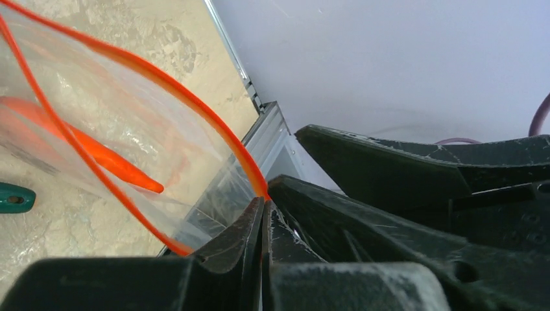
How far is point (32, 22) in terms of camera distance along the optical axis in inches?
11.07

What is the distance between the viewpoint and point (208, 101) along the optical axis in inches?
19.13

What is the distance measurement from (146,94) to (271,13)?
28.4 centimetres

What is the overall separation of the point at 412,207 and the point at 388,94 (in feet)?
1.43

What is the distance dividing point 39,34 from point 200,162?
0.25 meters

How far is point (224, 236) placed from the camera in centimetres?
9.1

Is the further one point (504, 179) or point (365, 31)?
point (365, 31)

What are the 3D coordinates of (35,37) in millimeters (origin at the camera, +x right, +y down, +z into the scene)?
(-248, -122, 283)

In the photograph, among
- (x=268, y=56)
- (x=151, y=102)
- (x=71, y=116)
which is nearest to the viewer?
(x=71, y=116)

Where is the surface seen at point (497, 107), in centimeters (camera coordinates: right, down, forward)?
(37.4, -8.5, 47.4)

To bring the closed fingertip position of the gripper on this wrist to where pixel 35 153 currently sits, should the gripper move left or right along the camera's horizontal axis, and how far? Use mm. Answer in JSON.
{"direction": "left", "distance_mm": 238}

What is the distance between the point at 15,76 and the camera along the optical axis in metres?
0.27

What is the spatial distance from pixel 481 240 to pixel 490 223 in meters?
0.01

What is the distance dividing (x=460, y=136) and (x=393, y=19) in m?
0.26

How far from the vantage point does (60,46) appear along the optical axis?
0.30m

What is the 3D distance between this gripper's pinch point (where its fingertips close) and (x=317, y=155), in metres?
0.04

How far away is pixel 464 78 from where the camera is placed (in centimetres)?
46.4

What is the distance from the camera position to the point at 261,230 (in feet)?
0.32

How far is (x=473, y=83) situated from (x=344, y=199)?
481 mm

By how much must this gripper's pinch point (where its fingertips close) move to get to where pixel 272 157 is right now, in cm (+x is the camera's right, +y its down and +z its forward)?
(-0.6, -2.2, 49.9)

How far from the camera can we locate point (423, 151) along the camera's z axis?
14.0 cm

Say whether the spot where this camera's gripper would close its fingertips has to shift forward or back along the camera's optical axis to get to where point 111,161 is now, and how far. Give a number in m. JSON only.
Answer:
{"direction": "forward", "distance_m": 0.174}

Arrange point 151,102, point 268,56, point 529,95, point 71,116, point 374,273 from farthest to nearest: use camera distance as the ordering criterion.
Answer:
point 268,56 → point 529,95 → point 151,102 → point 71,116 → point 374,273

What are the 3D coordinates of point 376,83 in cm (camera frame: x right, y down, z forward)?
(18.8, -14.0, 53.5)

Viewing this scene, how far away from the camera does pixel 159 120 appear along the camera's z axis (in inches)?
15.81

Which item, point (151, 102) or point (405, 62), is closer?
point (151, 102)
